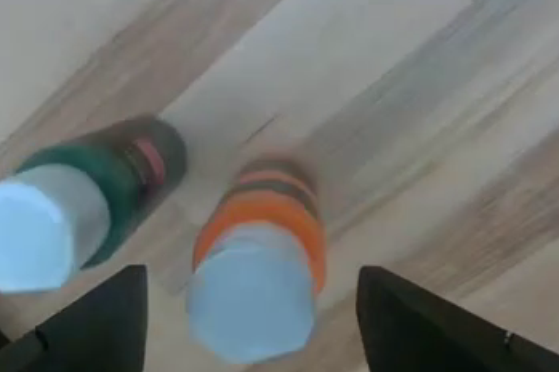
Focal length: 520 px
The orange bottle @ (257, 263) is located 0.5 cm from the end effector's fingertips.
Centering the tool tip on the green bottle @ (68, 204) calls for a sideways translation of 4.2 cm to the left.
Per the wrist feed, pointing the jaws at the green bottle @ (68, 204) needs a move up.
